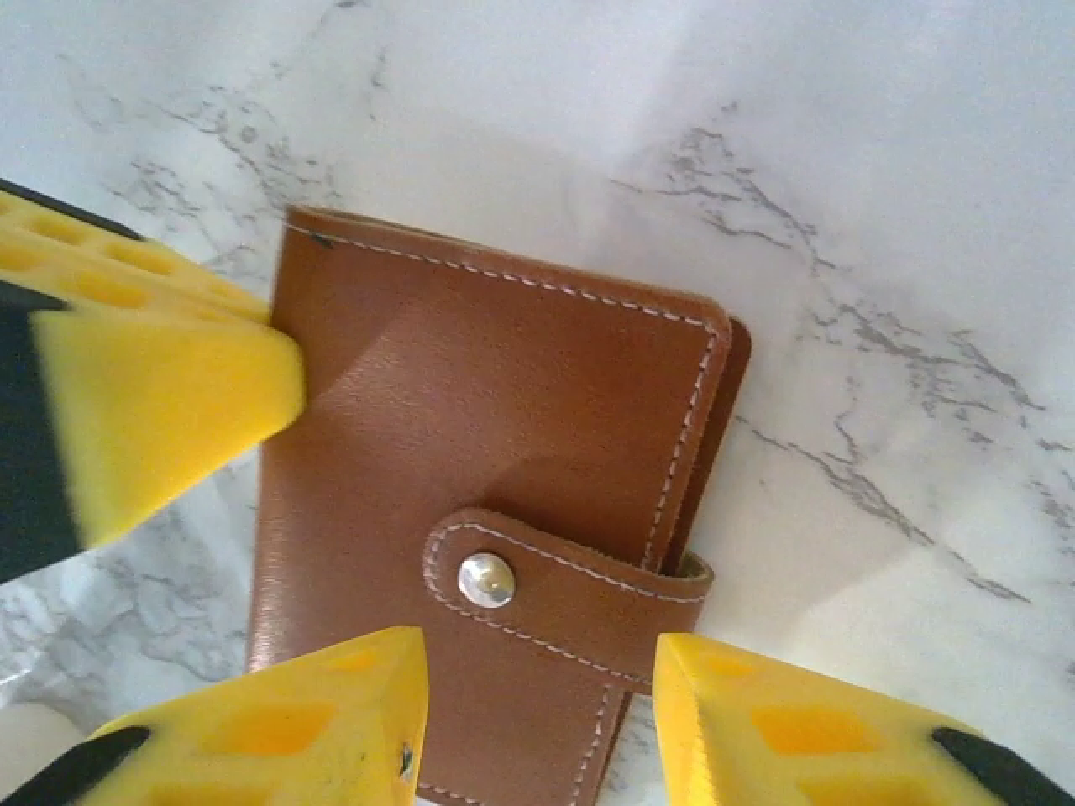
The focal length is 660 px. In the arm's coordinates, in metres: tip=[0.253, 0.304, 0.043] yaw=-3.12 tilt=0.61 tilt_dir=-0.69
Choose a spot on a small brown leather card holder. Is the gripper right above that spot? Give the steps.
Small brown leather card holder: pixel (516, 410)
Where the gripper would land: (584, 628)
Error right in the image ≈ -0.008 m
Error up in the image ≈ 0.035 m
Image right, in the arm's axes = (cos(yaw), sin(yaw)) = (cos(-3.12), sin(-3.12)) = (-1.000, -0.022)
Image up, in the arm's axes = (-sin(yaw), cos(yaw)) = (0.022, -1.000)
Move = error right * image right + error up * image up = -0.008 * (-1.000, -0.022) + 0.035 * (0.022, -1.000) = (0.009, -0.035) m
Target = tip + move = (0.253, 0.304) + (0.009, -0.035) = (0.262, 0.269) m
Distance to move = sqrt(0.009^2 + (-0.035)^2) = 0.036 m
Lined up (within 0.02 m)? 0.036 >= 0.02, so no
